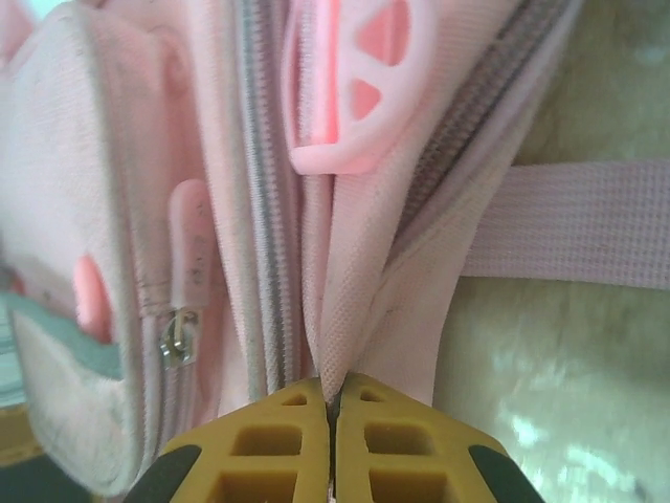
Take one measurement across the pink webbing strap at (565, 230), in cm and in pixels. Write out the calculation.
Actual size: about 2.5 cm
Endpoints: (565, 163), (565, 280)
Size in the image = 280 - 163 = 117 px
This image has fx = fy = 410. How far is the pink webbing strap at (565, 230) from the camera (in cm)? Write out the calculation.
Depth = focal length * actual size / size in the image = 410 * 2.5 / 117 = 8.8 cm
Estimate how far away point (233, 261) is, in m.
0.09
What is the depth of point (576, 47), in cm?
8.3
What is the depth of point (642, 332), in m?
0.08
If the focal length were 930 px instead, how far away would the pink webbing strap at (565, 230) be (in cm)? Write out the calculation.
Depth = focal length * actual size / size in the image = 930 * 2.5 / 117 = 19.9 cm
